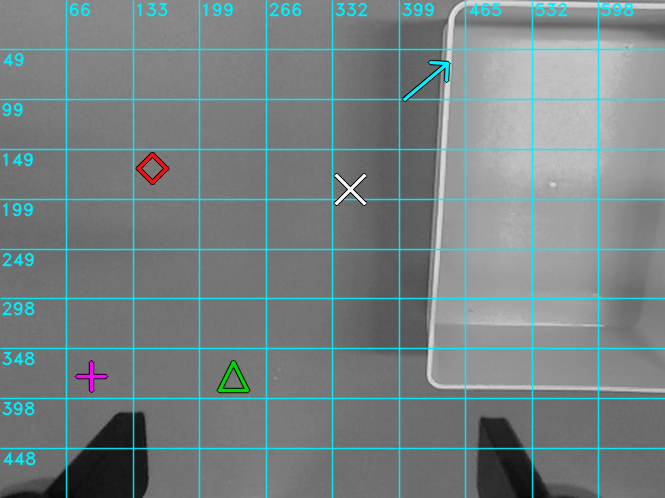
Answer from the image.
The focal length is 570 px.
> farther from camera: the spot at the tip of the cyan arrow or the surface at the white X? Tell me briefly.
The surface at the white X.
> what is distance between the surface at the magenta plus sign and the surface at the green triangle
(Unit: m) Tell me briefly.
I get 0.158 metres.
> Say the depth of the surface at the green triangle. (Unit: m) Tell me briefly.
The camera is 0.631 metres from the surface at the green triangle.
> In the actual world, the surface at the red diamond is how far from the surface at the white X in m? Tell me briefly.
About 0.193 metres, straight-line.
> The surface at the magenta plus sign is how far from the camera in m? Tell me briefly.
It's about 0.641 metres away.
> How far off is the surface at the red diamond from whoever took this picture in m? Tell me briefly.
Approximately 0.553 metres.
